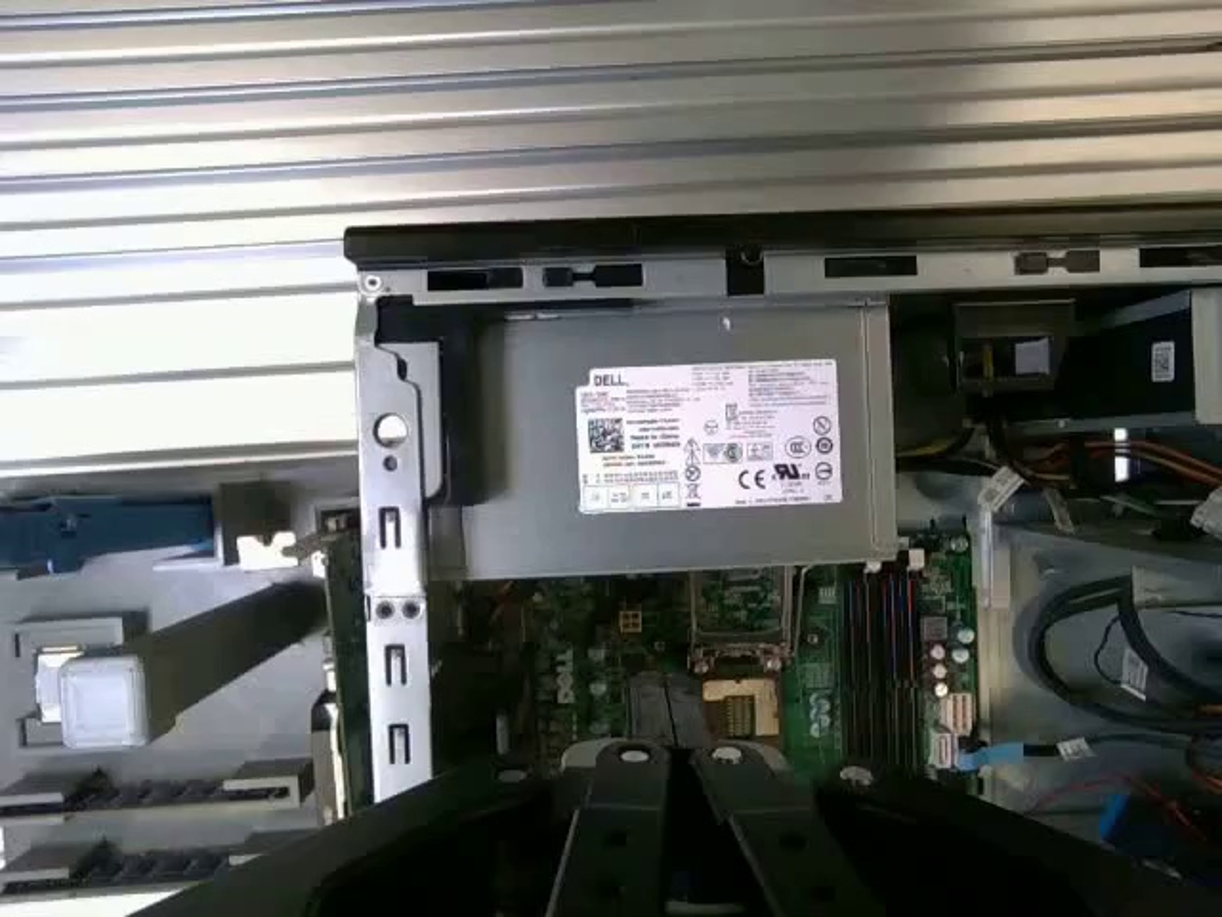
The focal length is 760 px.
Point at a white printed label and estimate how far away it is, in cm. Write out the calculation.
Location: (707, 434)
Opposite edges: (577, 442), (838, 430)
Span in pixels = sqrt((838 - 577)^2 + (442 - 430)^2) = 261 px
True span ≈ 7.7 cm
Depth = focal length * true span / span in pixels = 760 * 7.7 / 261 = 22.4 cm
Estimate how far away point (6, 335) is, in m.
0.375
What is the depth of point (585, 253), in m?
0.210
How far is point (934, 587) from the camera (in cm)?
36.7
